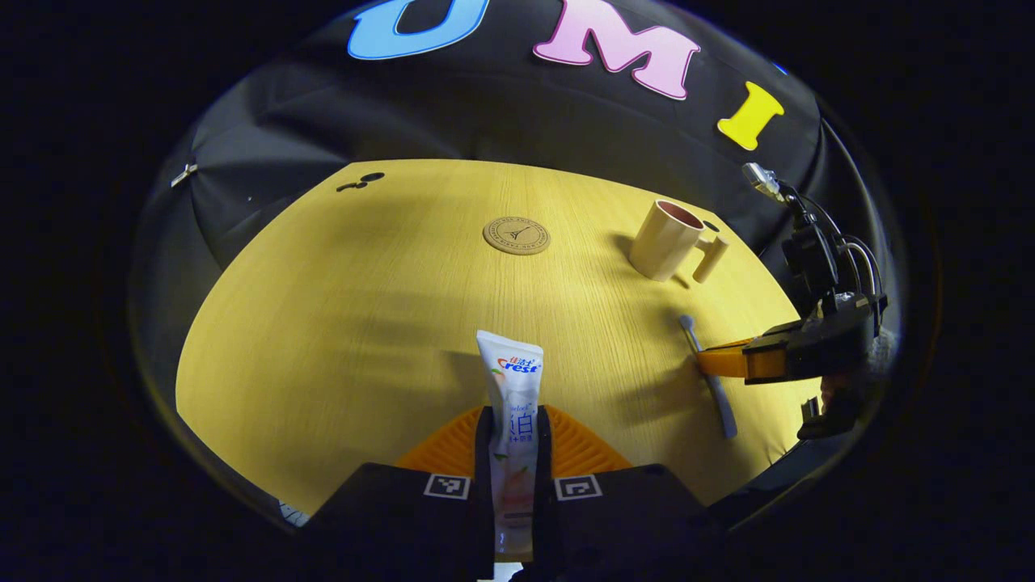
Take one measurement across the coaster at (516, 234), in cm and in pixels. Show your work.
True size ≈ 9.4 cm
Edge pixels: (483, 236), (550, 236)
Size in pixels = 550 - 483 = 67 px
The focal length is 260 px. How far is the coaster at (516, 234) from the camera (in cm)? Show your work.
Depth = focal length * true size / size in pixels = 260 * 9.4 / 67 = 36.5 cm
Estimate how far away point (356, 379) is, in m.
0.171
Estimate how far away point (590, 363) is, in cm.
22.1
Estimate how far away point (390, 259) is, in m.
0.275
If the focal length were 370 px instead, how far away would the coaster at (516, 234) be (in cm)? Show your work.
Depth = focal length * true size / size in pixels = 370 * 9.4 / 67 = 51.9 cm
